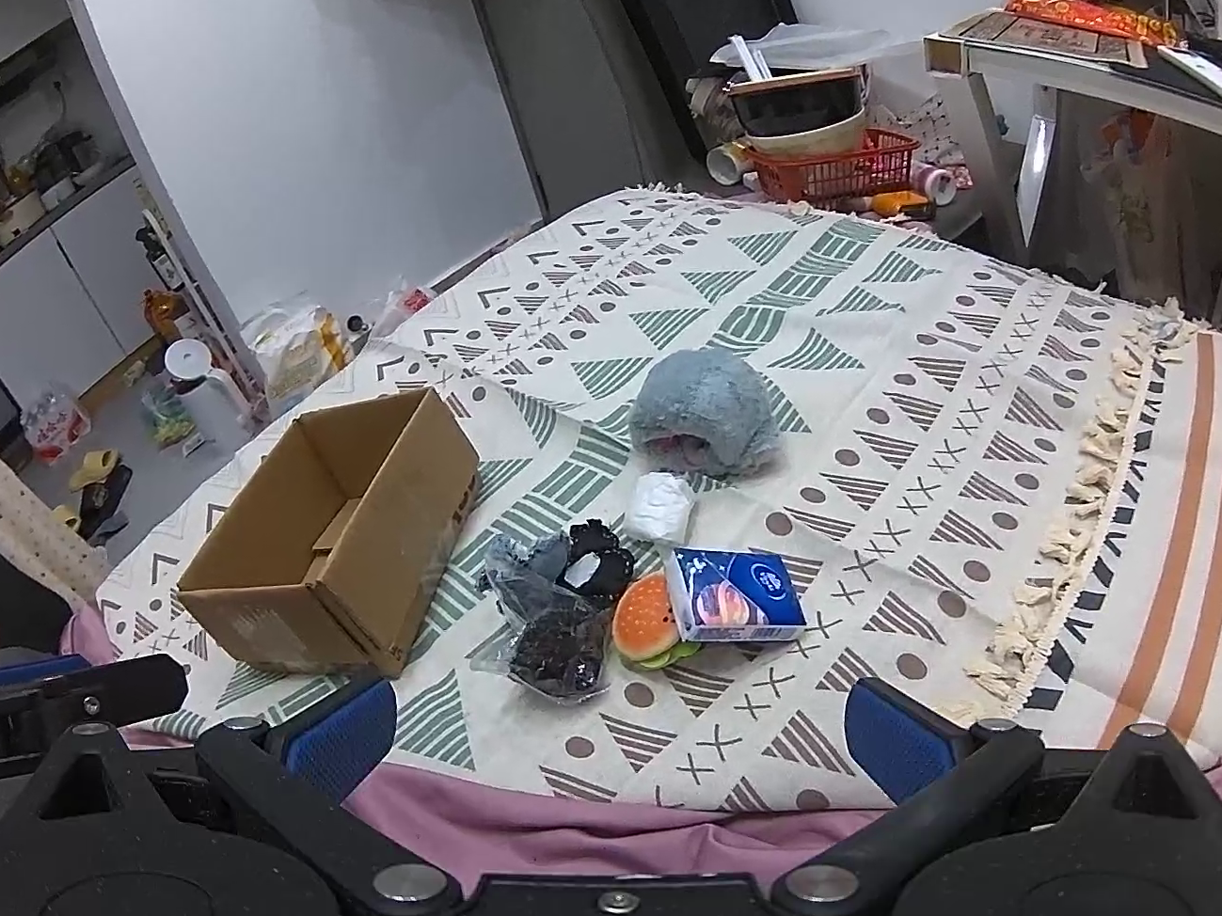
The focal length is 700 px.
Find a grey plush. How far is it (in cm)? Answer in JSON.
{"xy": [699, 415], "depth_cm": 43.1}
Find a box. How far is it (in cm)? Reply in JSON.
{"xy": [333, 482], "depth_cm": 58.7}
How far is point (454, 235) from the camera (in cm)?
173.8
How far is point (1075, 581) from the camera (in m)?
0.34
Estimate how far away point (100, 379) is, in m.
2.13
